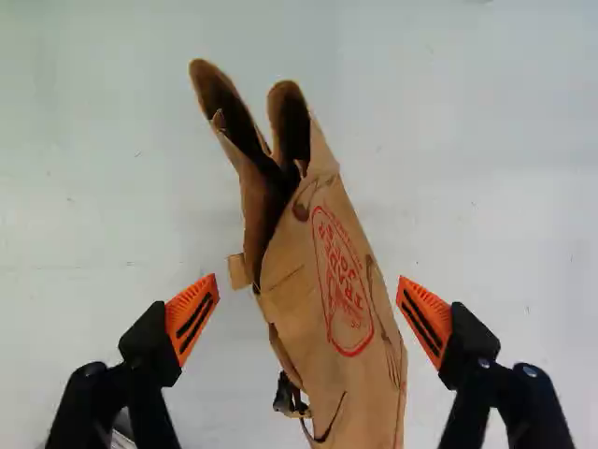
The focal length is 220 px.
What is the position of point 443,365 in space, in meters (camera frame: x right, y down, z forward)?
(0.072, 0.070, 0.118)

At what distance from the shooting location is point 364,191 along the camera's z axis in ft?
1.487

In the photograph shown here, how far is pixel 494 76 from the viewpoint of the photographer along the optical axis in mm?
446

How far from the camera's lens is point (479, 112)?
45.2 cm

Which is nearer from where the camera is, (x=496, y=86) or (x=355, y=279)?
(x=355, y=279)

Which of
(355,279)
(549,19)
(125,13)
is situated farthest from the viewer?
(549,19)

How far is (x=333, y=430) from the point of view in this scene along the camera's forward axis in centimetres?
16.4

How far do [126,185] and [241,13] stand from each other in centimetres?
38.3

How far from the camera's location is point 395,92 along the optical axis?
0.436 meters

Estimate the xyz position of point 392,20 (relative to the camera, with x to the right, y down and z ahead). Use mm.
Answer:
(162, -410, 420)

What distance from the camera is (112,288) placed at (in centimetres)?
43.6

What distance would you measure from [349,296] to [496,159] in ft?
1.483

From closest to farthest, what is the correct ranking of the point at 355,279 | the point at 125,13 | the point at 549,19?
the point at 355,279, the point at 125,13, the point at 549,19

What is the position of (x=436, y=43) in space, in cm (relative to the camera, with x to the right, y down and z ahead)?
(25.3, -37.5, 43.1)

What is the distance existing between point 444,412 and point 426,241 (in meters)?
0.426

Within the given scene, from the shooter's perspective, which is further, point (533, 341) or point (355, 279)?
point (533, 341)

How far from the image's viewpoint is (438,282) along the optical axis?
1.599ft

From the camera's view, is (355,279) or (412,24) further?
(412,24)

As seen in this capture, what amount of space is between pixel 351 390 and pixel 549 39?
77.7 centimetres

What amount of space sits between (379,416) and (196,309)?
212 millimetres

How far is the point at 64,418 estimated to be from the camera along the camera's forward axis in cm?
8.0

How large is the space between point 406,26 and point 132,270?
0.717 meters

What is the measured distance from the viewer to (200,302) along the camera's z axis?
0.149 meters
